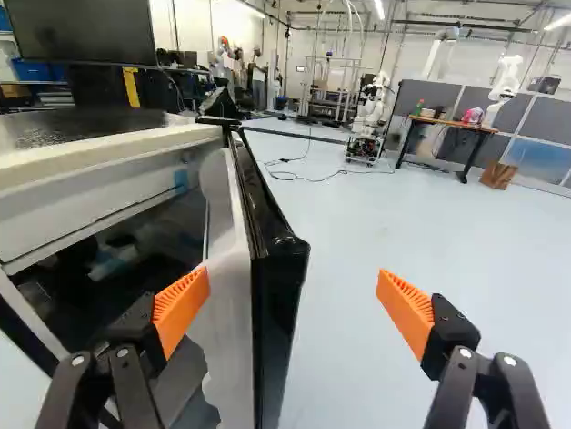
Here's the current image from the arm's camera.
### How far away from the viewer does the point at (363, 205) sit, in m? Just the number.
2.098

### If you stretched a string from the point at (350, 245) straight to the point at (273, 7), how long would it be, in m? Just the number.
8.955

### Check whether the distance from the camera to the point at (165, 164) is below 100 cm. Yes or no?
yes

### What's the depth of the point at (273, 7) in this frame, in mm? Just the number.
7187

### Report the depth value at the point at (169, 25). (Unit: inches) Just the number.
203.2

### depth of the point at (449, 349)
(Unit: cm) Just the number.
10.4

